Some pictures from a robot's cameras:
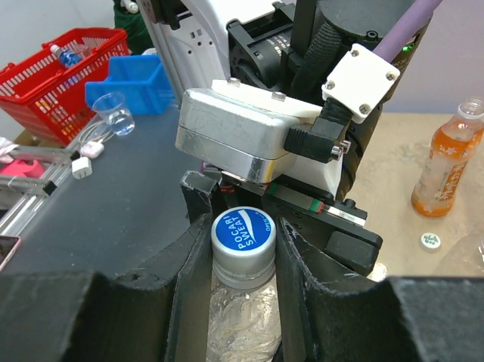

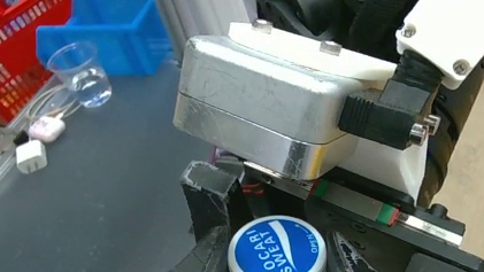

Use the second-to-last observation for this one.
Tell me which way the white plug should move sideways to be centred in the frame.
right

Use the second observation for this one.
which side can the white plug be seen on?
left

